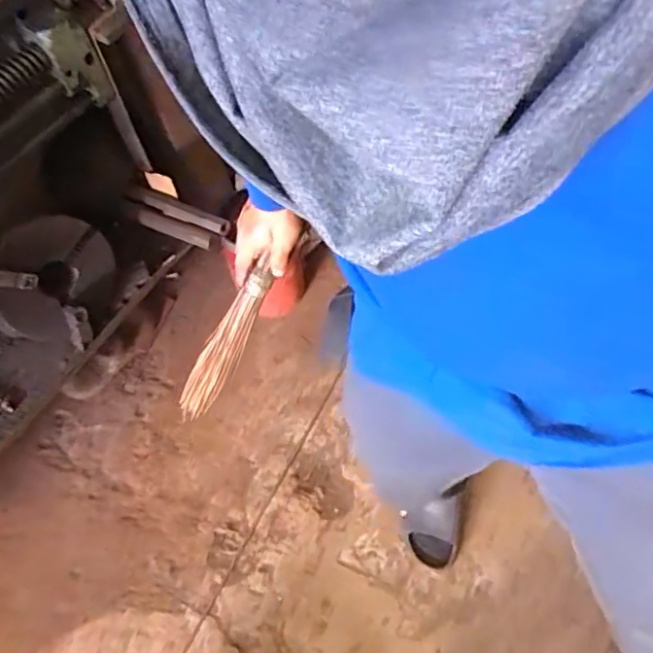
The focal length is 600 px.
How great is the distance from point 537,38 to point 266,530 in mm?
1207

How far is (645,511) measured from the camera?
571mm

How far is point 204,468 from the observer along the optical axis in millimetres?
1287

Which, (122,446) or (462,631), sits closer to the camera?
(462,631)

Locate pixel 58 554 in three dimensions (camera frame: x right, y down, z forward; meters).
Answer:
(-0.552, 0.461, 1.266)

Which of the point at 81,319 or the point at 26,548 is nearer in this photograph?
the point at 81,319

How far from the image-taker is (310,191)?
0.21 meters

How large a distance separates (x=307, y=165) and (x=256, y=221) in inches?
18.01

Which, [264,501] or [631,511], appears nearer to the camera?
[631,511]

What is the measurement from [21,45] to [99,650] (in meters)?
1.07

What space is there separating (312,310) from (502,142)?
4.165 ft

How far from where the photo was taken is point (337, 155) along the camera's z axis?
0.682ft

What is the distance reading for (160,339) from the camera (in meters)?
1.43

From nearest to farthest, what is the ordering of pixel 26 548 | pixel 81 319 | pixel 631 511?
pixel 631 511
pixel 81 319
pixel 26 548

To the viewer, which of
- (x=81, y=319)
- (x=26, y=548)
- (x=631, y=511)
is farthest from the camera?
(x=26, y=548)

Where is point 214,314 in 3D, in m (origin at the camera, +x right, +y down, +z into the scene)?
(-0.288, -0.036, 1.523)

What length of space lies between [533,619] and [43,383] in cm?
99.5

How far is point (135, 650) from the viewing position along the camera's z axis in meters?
1.14

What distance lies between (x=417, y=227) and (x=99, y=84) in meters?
1.00

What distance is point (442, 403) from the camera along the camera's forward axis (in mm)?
501

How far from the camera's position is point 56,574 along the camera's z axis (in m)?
1.24

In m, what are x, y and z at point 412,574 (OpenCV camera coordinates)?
(0.155, 0.451, 1.171)

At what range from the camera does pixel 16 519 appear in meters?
1.27
